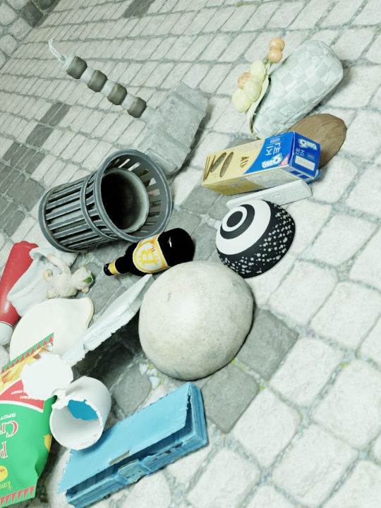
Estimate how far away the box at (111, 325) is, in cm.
101.4
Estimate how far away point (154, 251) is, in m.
1.067
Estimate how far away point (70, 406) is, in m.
0.877
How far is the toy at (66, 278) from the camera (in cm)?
123.0
